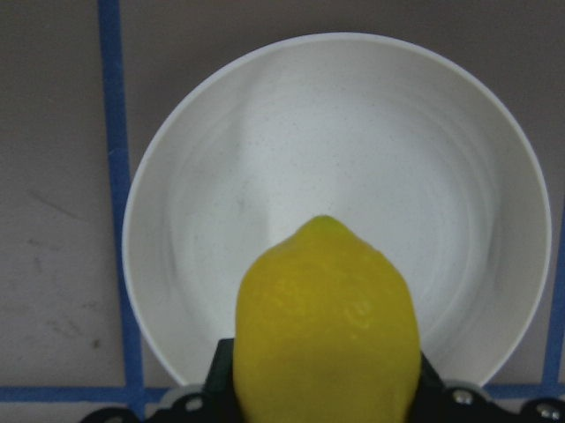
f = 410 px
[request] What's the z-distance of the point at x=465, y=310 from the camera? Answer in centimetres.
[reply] about 21.4 cm
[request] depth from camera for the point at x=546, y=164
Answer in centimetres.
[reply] about 21.1 cm
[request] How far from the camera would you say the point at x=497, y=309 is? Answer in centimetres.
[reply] about 20.6 cm
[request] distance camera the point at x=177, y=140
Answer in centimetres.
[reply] about 18.2 cm
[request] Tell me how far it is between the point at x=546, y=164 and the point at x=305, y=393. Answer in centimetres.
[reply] about 17.6 cm
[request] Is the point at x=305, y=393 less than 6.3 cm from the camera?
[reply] nope
